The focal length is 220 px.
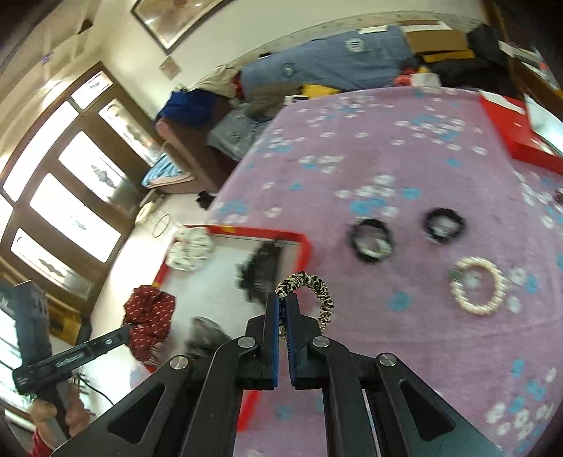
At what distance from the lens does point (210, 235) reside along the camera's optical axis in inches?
14.92

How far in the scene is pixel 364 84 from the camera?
1.074 metres

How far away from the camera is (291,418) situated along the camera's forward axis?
17.7 centimetres

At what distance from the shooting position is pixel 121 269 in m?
2.460

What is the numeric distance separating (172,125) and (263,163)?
141.4 centimetres

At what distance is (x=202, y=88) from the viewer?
1.408 metres

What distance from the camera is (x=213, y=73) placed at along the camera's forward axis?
1.478 m

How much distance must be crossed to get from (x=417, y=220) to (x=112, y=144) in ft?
12.358

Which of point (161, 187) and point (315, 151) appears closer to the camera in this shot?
point (315, 151)

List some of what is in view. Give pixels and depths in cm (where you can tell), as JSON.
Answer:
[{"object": "purple flowered cloth", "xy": [404, 175], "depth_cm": 27.7}, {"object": "pearl bracelet", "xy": [478, 285]}, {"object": "red box", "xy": [520, 129]}, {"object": "leopard-print scrunchie", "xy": [316, 285], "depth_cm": 14.8}]

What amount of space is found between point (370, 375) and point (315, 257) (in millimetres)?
217

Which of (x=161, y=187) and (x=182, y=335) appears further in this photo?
(x=161, y=187)

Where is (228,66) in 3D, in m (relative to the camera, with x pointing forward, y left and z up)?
(1.504, 0.474, 1.678)

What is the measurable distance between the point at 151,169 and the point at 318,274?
128.59 inches

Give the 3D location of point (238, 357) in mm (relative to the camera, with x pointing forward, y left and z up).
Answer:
(69, 14, -41)

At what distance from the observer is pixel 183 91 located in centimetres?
132.3

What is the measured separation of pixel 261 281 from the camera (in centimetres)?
25.0

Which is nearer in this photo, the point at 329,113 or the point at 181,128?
the point at 329,113
